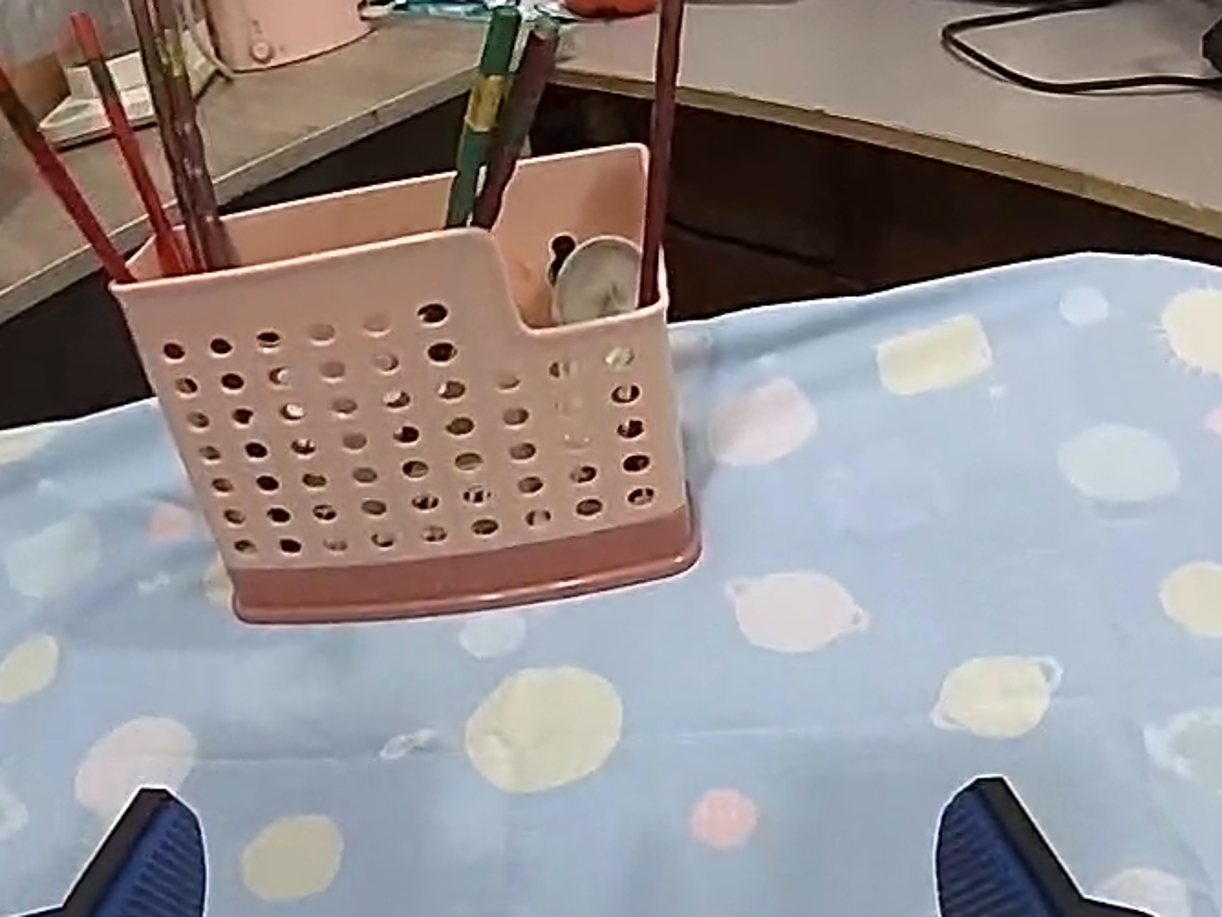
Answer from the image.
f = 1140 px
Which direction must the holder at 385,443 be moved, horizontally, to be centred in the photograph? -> Right
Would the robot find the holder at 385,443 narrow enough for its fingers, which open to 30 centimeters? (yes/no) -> Yes
